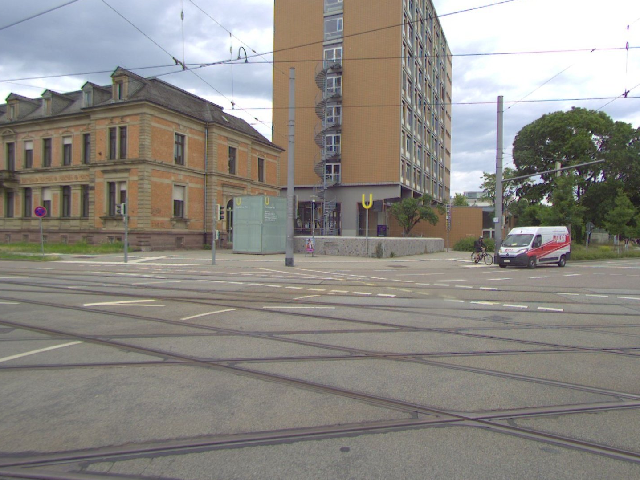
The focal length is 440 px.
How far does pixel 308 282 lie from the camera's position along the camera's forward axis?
13.1 metres

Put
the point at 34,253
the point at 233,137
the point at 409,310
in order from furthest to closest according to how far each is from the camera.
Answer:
the point at 233,137
the point at 34,253
the point at 409,310

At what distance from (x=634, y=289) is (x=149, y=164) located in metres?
31.2

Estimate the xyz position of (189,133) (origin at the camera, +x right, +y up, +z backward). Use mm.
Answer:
(-11094, 8711, -37506)

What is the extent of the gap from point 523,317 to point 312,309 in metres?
3.86

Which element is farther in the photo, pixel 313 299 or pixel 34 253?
pixel 34 253

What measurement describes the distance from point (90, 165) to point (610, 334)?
37.0 m

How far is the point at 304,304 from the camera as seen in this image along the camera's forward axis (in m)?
8.99

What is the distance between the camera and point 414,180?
63484mm

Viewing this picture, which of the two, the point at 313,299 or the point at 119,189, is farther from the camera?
the point at 119,189

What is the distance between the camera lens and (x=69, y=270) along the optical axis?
16.0 metres

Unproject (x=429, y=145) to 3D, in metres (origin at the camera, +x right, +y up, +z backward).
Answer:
(18.80, 15.64, -74.97)

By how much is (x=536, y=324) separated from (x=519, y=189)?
74244 millimetres

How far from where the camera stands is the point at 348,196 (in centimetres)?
5603

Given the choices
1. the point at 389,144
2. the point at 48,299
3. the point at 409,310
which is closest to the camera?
the point at 409,310

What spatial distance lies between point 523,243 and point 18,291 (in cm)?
2444

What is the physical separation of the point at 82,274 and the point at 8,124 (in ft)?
115

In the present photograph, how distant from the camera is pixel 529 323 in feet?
24.1

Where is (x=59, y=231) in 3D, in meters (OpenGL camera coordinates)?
(-22.27, 0.67, -37.80)

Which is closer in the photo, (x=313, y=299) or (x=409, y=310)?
(x=409, y=310)

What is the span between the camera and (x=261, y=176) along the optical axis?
48.0m

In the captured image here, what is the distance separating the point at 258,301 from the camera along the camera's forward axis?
943cm

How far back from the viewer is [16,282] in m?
12.2
